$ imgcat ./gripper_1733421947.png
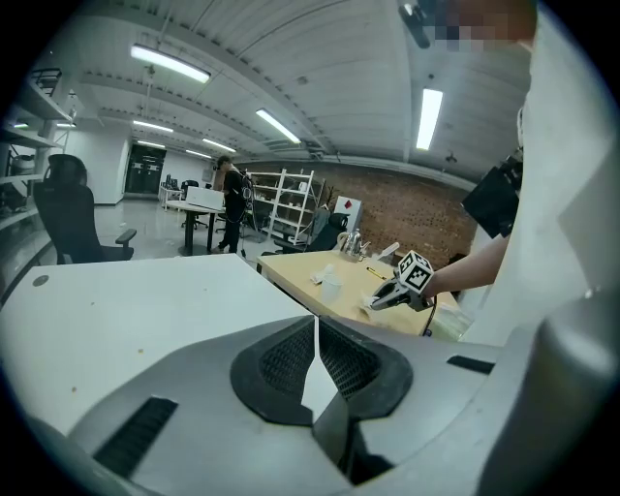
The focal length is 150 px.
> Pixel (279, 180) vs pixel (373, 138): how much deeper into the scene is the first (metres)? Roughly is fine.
The additional distance from the camera to pixel (279, 180), beyond pixel (373, 138), is 1.6 m.
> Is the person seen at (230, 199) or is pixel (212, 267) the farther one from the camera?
Of the person seen at (230, 199) and pixel (212, 267), the more distant from the viewpoint is the person seen at (230, 199).
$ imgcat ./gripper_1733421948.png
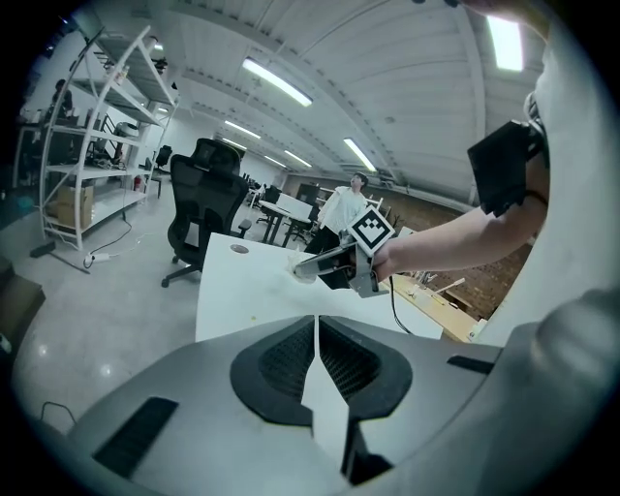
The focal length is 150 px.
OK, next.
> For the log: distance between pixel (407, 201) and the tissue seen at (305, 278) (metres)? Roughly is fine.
A string stretched from pixel (407, 201) to the tissue seen at (305, 278) would measure 4.4 m.
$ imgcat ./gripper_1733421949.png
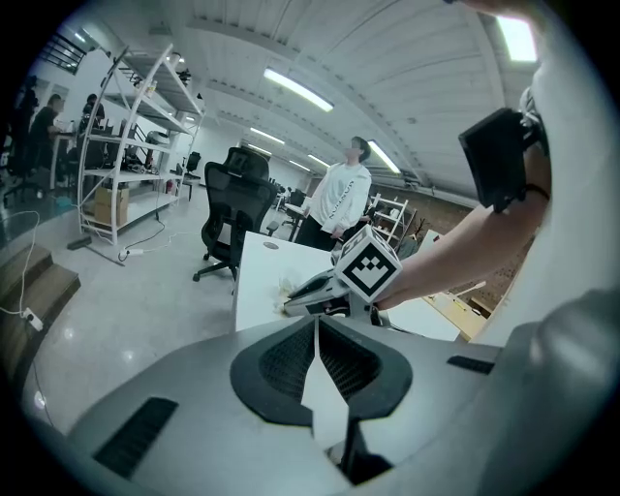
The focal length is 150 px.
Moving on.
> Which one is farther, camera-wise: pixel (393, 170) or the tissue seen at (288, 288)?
Checking pixel (393, 170) against the tissue seen at (288, 288), the farther from the camera turns out to be pixel (393, 170).
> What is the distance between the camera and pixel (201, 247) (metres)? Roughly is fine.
Seen from the camera, pixel (201, 247) lies at a depth of 1.6 m.
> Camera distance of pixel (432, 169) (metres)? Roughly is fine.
The camera is separated from pixel (432, 169) by 2.6 m.
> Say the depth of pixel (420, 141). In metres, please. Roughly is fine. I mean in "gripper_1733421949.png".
Looking through the camera, pixel (420, 141) is about 2.1 m away.
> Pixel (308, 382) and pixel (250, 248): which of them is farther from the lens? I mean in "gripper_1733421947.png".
Comparing pixel (250, 248) and pixel (308, 382), the more distant object is pixel (250, 248).
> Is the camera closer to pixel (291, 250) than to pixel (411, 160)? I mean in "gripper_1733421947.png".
yes
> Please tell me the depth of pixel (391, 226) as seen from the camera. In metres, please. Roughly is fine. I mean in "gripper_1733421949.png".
The distance from the camera to pixel (391, 226) is 3.8 m.
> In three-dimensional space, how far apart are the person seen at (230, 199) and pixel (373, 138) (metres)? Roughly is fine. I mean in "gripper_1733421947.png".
The person seen at (230, 199) and pixel (373, 138) are 3.0 m apart.
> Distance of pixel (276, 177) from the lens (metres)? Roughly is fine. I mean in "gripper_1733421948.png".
Seen from the camera, pixel (276, 177) lies at a depth of 5.6 m.
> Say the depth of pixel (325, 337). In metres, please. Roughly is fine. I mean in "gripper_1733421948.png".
The camera depth at pixel (325, 337) is 0.1 m.
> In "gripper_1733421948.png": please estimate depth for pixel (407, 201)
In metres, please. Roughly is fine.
In camera coordinates, pixel (407, 201) has a depth of 3.6 m.
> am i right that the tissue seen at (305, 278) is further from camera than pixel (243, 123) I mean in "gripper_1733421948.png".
no
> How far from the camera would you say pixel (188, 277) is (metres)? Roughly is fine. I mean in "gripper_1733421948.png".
Judging by eye, pixel (188, 277) is 1.1 m from the camera.
